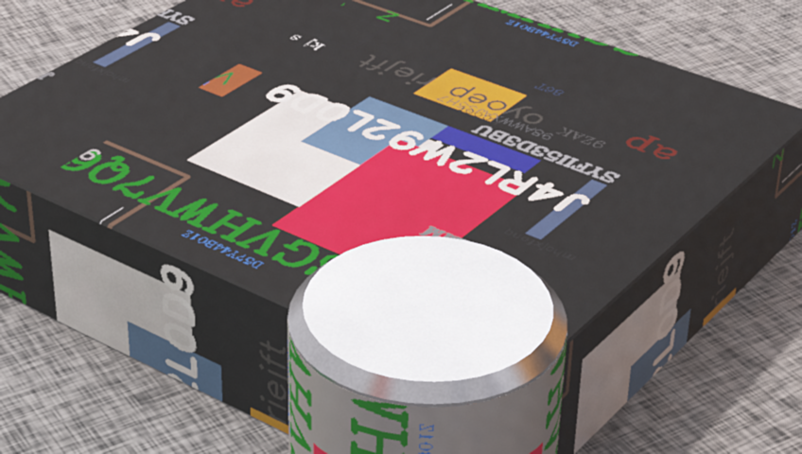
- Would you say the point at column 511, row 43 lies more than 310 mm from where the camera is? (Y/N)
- Y
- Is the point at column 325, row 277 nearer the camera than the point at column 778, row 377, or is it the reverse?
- The point at column 325, row 277
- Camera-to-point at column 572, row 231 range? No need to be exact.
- 634 mm
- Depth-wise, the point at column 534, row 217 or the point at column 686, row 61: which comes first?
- The point at column 534, row 217
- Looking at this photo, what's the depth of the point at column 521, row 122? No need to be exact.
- 696 mm
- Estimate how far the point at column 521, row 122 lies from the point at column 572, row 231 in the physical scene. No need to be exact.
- 74 mm
